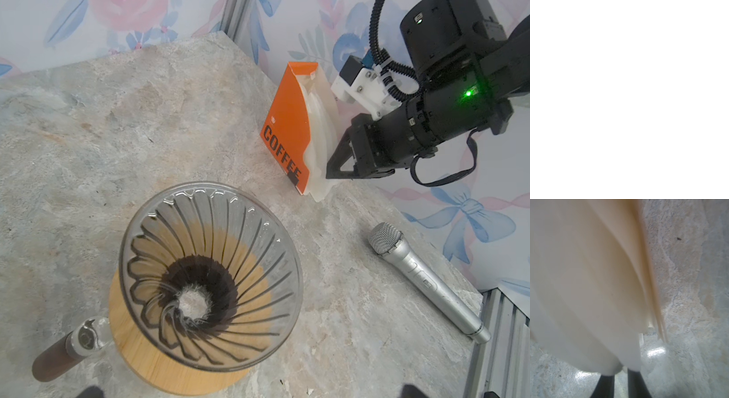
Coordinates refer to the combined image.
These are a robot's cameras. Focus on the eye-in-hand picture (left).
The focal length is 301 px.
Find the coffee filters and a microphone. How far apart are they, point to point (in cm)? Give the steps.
Coffee filters: at (319, 120), depth ~ 42.7 cm
Microphone: at (429, 281), depth ~ 46.5 cm
Difference across the image ~ 28.3 cm
Depth difference = 46.5 - 42.7 = 3.8 cm
Straight-line distance = sqrt(difference across the image**2 + depth difference**2) = sqrt(28.3**2 + 3.8**2) = 28.6 cm
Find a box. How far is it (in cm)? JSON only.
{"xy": [287, 116], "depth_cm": 44.8}
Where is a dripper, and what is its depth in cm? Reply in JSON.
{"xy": [210, 274], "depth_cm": 23.7}
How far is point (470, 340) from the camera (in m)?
0.482
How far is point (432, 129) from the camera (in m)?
0.320
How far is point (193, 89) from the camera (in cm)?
50.9
